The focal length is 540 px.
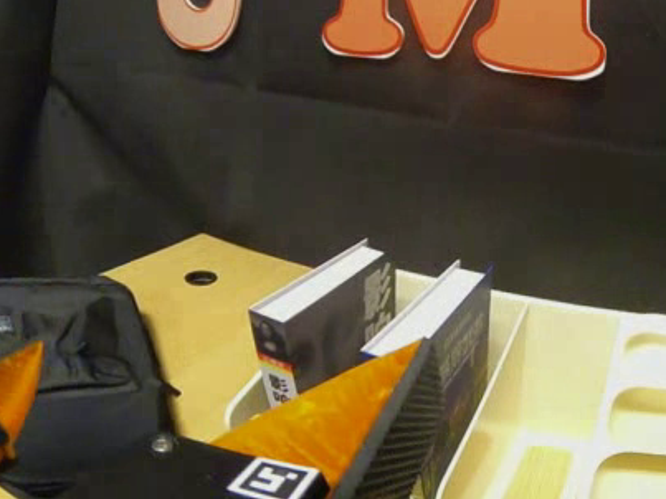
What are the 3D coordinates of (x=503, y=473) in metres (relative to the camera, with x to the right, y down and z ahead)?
(0.124, 0.232, 0.423)

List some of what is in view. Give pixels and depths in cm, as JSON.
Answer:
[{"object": "books", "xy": [372, 316], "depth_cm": 40.9}]

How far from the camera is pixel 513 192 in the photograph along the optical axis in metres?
0.60

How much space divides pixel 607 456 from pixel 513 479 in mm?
169

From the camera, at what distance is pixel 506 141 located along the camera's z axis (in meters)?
0.56

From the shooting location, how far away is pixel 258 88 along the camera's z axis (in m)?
0.75

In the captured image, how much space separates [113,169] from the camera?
1134 mm

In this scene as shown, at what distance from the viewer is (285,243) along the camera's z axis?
2.936 ft

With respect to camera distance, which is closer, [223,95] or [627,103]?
[627,103]

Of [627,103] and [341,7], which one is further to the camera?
[341,7]

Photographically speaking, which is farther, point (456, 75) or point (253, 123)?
point (253, 123)

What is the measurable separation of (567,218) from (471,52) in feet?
0.81

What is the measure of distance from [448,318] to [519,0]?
1.271 ft

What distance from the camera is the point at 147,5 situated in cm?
84.5

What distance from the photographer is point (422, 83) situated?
0.59 m

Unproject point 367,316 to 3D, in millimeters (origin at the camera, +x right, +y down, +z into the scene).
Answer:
(23, 56, 400)

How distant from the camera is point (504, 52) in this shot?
50.6 centimetres

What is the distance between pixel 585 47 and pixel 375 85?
267mm
